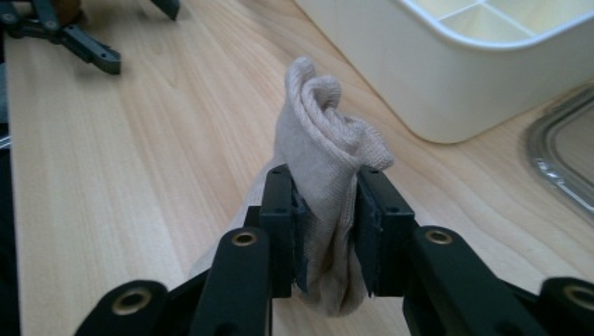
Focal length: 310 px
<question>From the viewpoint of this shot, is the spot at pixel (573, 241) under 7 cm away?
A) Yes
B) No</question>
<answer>B)</answer>
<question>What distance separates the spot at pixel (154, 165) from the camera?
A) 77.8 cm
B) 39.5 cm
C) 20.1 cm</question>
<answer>C)</answer>
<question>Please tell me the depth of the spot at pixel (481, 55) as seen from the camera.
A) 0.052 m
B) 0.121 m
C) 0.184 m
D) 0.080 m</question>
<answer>B)</answer>
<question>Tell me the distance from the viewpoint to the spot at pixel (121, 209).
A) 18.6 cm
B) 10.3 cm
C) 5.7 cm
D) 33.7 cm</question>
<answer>A)</answer>
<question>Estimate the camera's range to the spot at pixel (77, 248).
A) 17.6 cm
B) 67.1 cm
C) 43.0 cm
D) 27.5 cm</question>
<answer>A)</answer>
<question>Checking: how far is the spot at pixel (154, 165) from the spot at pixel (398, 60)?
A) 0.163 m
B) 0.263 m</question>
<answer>A)</answer>
